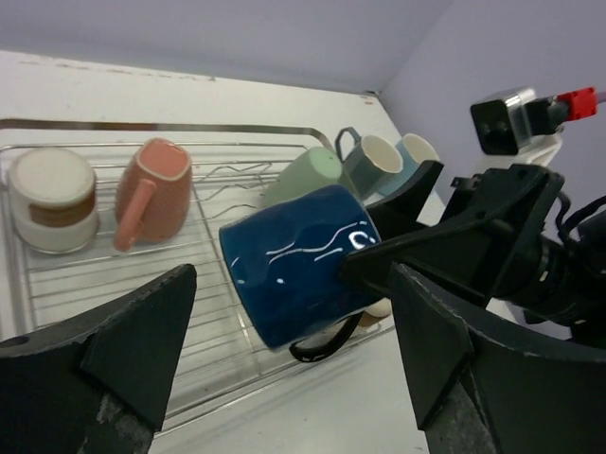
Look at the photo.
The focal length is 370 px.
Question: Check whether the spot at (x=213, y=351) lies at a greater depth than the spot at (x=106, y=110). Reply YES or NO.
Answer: NO

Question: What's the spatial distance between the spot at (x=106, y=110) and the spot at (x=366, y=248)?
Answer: about 0.493 m

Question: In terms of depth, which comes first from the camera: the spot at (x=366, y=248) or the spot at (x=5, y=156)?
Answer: the spot at (x=366, y=248)

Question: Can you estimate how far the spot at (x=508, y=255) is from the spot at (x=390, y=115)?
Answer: about 0.860 m

